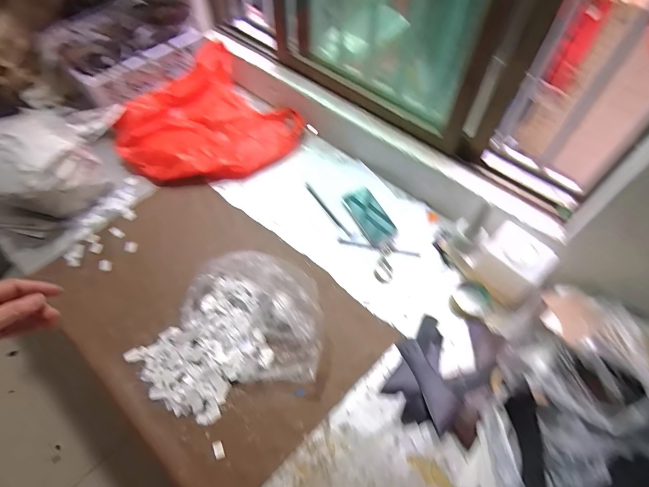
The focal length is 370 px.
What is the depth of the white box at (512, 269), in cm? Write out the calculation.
Endpoints: (492, 297), (547, 245)
True size ≈ 16.1 cm
Size in pixels = √((547 - 492)² + (297 - 245)²) = 76 px
Distance from the camera = focal length · true size / size in pixels = 370 · 16.1 / 76 = 78.4 cm
